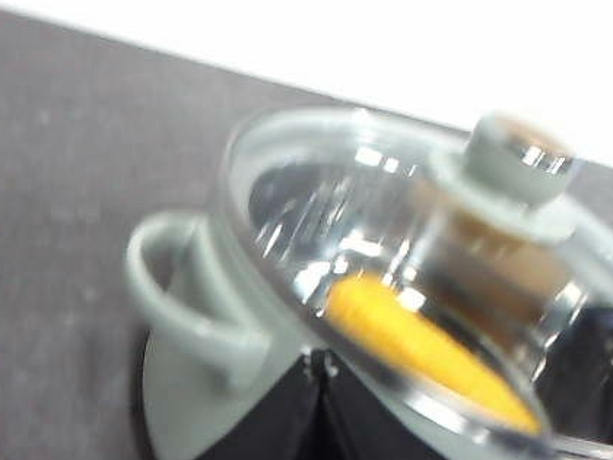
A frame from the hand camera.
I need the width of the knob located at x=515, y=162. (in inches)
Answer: 1.7
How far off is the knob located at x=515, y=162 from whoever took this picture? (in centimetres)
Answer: 26.6
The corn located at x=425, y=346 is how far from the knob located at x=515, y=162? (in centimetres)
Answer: 10.8
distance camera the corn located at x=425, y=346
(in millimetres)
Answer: 329
